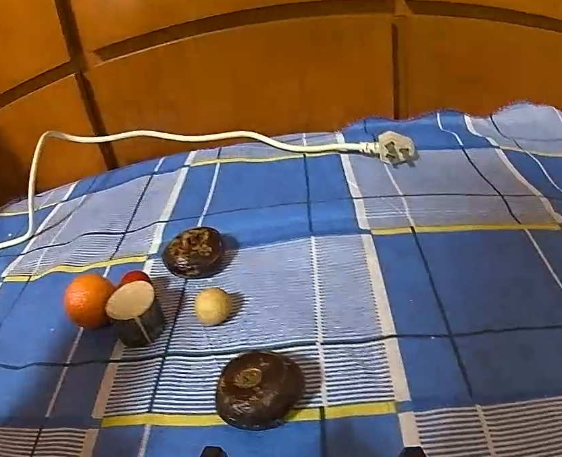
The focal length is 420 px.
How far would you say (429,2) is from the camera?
16.75 inches

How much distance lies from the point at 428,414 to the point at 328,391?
5.3 centimetres

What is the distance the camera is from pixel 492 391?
7.13 inches

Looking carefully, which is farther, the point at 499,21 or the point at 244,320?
the point at 499,21

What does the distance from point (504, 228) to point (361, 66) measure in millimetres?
275

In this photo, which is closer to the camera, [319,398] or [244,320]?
[319,398]

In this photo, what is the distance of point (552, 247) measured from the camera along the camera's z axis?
274 mm

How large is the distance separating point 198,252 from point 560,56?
522 millimetres

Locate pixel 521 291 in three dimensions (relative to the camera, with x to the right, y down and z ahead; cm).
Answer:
(15.8, 3.4, 23.9)

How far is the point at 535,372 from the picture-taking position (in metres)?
0.185

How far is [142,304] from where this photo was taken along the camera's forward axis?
245 millimetres

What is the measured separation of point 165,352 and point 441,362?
0.163 metres

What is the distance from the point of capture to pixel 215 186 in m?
0.411

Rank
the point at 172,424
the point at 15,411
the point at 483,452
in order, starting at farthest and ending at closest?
the point at 15,411, the point at 172,424, the point at 483,452

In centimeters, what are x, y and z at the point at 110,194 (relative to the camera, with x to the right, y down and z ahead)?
(-19.3, -4.8, 44.9)

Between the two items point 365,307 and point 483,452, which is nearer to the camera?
point 483,452

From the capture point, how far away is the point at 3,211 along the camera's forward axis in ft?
1.615

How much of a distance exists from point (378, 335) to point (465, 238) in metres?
0.120

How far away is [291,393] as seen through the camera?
181 millimetres

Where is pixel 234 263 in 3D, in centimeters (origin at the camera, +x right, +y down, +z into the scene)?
(-3.4, 2.6, 30.5)

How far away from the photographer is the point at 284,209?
1.166 ft

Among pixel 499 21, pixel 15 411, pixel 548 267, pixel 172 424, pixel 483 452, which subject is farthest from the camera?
pixel 499 21

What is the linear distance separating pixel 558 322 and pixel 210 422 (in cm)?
21.7
